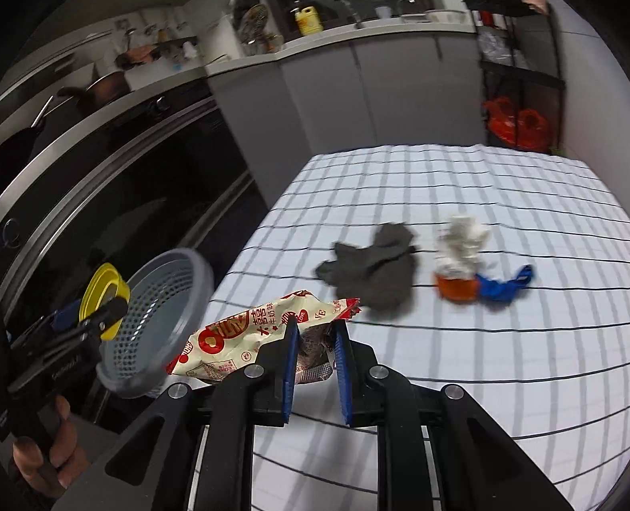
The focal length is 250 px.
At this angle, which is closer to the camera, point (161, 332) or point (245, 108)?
point (161, 332)

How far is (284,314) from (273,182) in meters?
0.881

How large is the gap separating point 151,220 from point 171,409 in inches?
22.36

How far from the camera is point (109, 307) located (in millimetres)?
141

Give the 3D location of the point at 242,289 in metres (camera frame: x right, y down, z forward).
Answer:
(-0.089, 0.042, 0.290)

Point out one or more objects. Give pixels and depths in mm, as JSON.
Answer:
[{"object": "grey basket", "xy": [162, 315], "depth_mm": 428}, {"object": "white crumpled tissue", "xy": [461, 239], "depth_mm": 184}, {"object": "table", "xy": [453, 355], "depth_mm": 163}, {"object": "dark grey cloth", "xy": [373, 267], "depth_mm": 206}, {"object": "blue scrap", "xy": [507, 287], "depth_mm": 163}, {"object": "snack wrapper", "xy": [250, 331], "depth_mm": 130}]

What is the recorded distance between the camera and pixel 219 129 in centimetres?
65.2

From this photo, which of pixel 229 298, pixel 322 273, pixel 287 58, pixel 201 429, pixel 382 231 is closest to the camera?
pixel 201 429

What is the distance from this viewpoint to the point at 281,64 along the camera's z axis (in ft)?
2.892

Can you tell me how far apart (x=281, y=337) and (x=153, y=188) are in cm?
55.0

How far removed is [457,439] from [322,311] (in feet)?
0.294

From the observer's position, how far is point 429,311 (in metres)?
0.199

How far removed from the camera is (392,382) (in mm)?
70

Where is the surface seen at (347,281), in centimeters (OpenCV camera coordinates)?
(3.2, 2.6, 24.3)

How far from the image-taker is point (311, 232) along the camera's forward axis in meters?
0.332

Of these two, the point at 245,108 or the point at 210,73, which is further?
the point at 245,108

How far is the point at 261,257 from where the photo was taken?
32.5cm

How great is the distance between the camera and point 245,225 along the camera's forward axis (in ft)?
2.632
